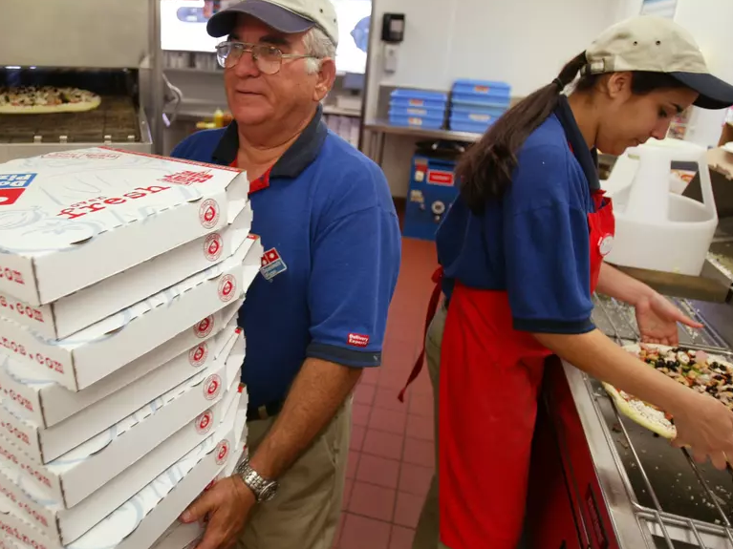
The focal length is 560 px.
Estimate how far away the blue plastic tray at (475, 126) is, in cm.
477.0
